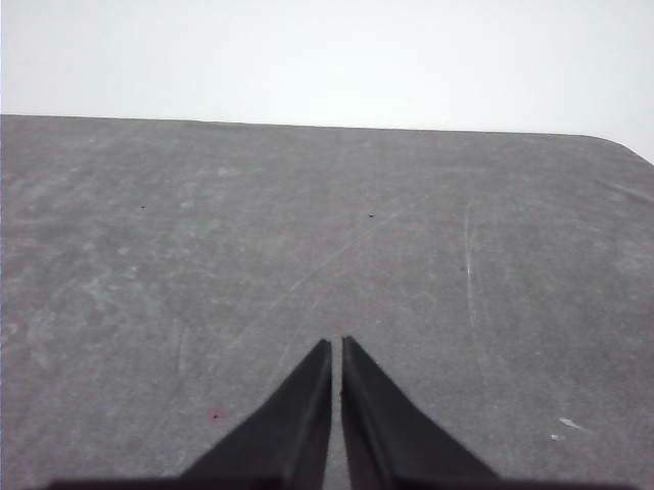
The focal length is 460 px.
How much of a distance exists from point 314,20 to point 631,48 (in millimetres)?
436

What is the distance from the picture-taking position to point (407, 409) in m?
0.086

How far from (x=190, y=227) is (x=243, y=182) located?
4.37 inches

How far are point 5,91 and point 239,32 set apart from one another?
36.9 centimetres

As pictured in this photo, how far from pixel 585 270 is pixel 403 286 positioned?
0.160 m

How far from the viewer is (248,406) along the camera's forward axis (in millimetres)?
259

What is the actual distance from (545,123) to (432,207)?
332 millimetres

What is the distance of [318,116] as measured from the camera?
2.286ft

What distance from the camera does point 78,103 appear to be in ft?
2.284

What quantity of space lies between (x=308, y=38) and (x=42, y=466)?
582 mm

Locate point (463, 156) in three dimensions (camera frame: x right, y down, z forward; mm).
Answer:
(170, -116, 616)

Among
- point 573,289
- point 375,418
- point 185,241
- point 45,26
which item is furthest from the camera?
point 45,26

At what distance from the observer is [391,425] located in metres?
0.081

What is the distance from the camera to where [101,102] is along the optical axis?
694 mm

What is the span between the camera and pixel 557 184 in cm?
54.7

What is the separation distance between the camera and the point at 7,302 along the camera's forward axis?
0.327 meters

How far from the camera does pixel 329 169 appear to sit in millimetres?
560

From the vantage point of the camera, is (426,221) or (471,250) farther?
(426,221)

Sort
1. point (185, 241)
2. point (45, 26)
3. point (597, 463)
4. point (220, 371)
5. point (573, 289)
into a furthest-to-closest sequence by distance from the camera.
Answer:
point (45, 26)
point (185, 241)
point (573, 289)
point (220, 371)
point (597, 463)

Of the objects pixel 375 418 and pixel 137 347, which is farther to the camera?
pixel 137 347

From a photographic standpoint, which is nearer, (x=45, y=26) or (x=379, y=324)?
(x=379, y=324)

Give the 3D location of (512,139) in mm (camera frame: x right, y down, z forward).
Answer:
(263, -155, 690)

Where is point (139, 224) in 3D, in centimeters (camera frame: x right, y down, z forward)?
(-18.3, -1.8, 43.2)
